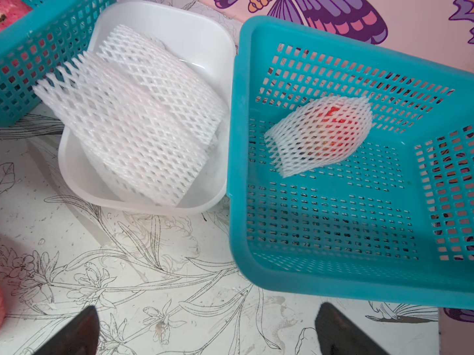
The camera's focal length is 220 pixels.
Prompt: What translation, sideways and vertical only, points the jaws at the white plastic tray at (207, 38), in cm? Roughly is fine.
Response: Left: 0 centimetres; up: 13 centimetres

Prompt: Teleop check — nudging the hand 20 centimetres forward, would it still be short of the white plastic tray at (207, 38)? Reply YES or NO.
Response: YES

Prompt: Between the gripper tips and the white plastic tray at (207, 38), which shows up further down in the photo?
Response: The gripper tips

